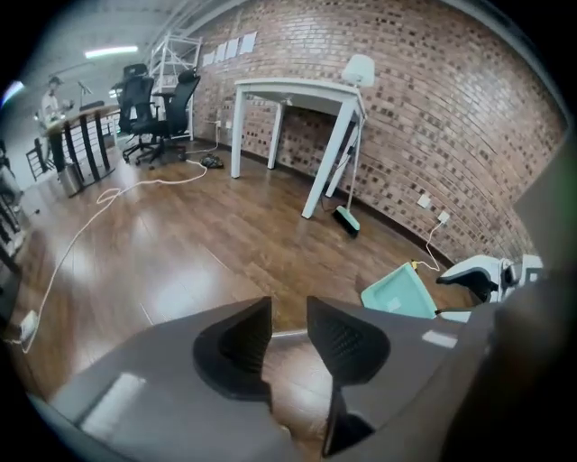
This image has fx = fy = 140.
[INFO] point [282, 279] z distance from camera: 549 millimetres
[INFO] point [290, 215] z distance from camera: 899 millimetres
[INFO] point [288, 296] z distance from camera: 499 millimetres
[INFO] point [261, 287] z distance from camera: 504 millimetres
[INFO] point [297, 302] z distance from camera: 489 millimetres
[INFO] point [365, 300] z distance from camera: 531 millimetres
